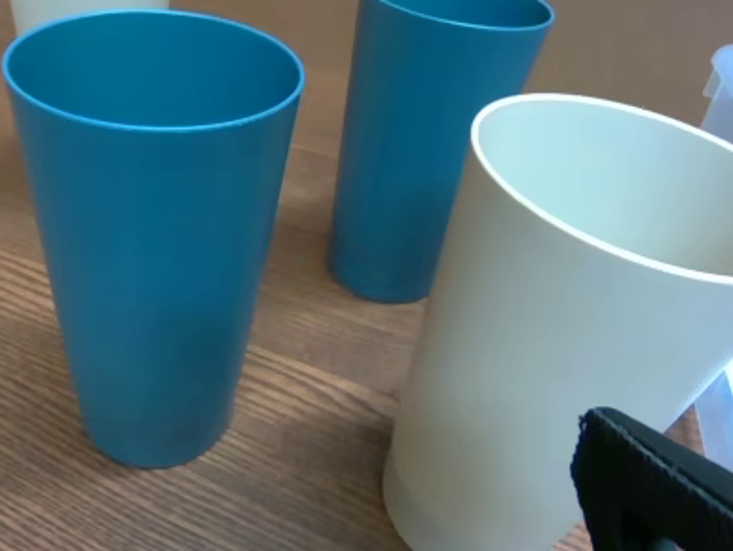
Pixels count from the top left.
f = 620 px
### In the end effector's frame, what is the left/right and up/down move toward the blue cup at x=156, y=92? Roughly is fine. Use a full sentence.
To line the gripper up with the blue cup at x=156, y=92, it should move 5 centimeters left and 1 centimeter up.

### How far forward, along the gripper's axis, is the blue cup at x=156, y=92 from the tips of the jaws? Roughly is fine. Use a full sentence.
The remaining forward travel before the fingers are even with the blue cup at x=156, y=92 is 16 centimeters.

